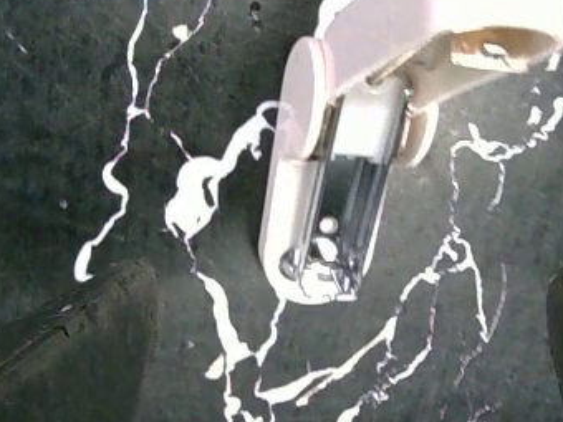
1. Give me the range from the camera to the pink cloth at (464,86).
Not in the image.
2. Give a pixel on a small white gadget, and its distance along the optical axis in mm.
(401,105), 140 mm
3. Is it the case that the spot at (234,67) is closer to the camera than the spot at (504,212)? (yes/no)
Yes.
